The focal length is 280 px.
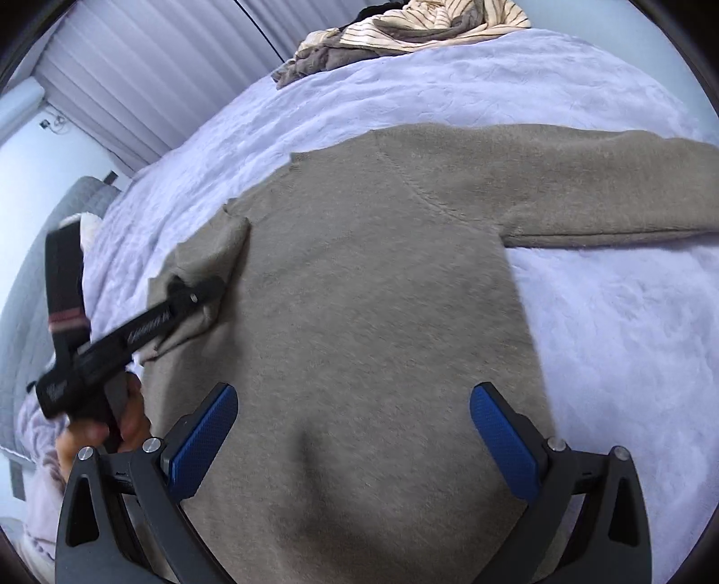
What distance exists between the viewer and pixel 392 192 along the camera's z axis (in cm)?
20.6

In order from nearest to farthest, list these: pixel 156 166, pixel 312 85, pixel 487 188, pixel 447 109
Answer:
pixel 487 188, pixel 447 109, pixel 312 85, pixel 156 166

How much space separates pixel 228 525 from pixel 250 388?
0.101 meters

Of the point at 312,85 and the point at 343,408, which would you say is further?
the point at 312,85

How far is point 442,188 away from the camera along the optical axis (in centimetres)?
18.3

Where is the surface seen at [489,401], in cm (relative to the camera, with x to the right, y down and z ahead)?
(5.0, 3.4, 8.8)

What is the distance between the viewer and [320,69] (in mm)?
482

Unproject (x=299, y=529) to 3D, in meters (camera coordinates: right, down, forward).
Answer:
(-0.028, 0.117, 0.109)

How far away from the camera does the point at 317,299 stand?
0.188m

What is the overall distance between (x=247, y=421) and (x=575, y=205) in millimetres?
250

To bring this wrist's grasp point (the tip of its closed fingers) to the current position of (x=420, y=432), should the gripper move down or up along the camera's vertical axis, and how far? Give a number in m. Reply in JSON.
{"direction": "down", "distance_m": 0.020}

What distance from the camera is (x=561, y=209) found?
4.86 inches

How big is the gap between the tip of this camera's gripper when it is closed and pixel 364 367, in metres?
0.016

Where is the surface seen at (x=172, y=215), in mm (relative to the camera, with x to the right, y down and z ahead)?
(-365, -185, 455)

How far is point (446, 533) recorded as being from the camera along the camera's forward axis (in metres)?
0.083

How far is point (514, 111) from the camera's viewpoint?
0.178m

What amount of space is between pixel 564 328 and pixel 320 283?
15.6cm

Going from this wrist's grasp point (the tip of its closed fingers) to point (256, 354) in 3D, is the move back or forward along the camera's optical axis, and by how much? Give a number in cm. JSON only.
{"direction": "forward", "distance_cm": 6.1}

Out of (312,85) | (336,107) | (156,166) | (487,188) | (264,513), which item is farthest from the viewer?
(156,166)

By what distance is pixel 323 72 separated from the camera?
1.546 feet

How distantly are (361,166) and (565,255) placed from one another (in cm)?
19.2

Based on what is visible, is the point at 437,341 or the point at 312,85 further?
the point at 312,85

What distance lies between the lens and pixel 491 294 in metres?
0.115

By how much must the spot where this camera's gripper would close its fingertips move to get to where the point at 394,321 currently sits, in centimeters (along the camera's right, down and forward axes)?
(2.1, -2.8, 1.7)

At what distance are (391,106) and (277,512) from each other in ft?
1.246

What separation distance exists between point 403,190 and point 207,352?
218 millimetres

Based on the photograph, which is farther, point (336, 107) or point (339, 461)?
point (336, 107)
